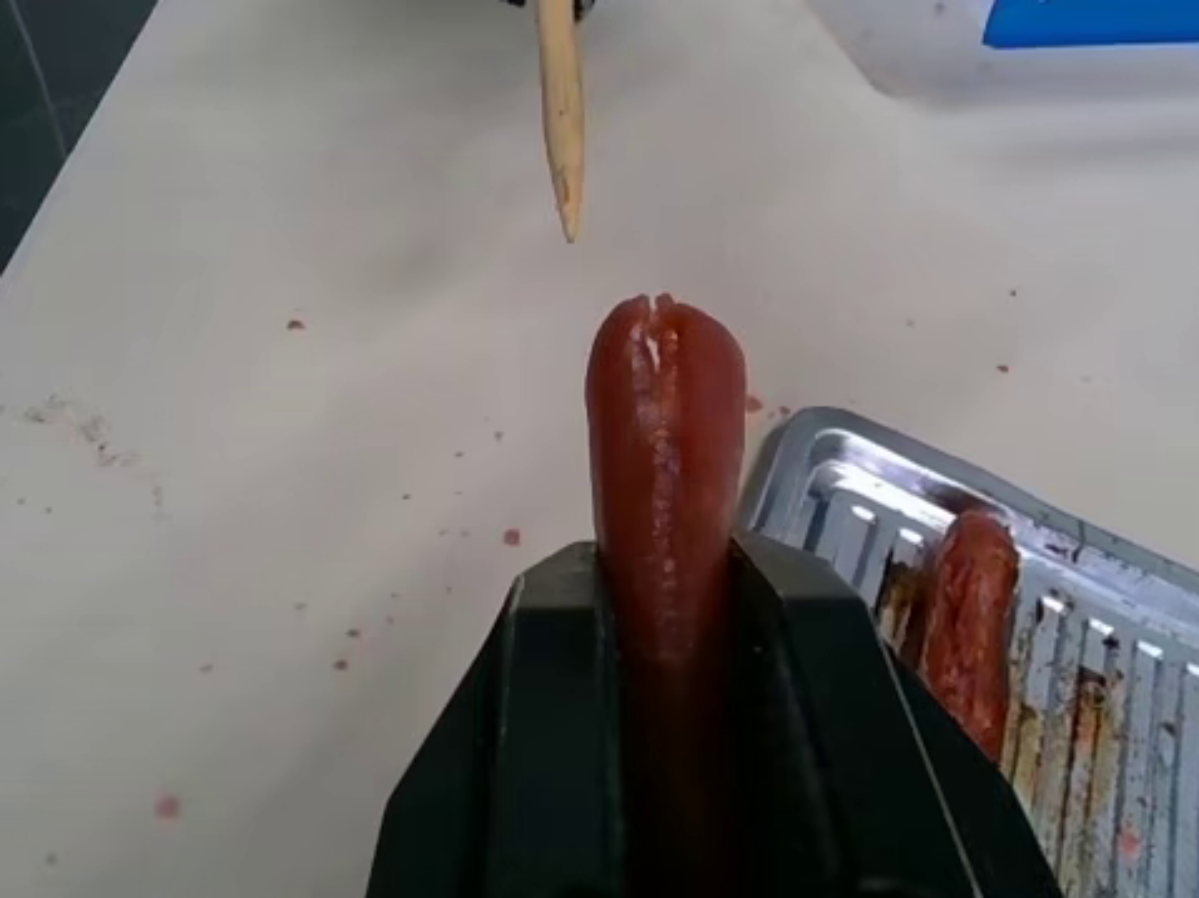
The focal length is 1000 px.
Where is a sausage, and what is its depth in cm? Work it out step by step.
Location: (974, 568)
Edge pixels: (923, 631), (1006, 637)
Size in pixels = sqrt((1006 - 923)^2 + (637 - 631)^2) = 83 px
Real size ≈ 1.6 cm
Distance from the camera = focal length * real size / size in pixels = 1000 * 1.6 / 83 = 19.3 cm
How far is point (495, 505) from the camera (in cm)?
21.4
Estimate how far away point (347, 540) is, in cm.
20.2
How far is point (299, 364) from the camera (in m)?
0.223
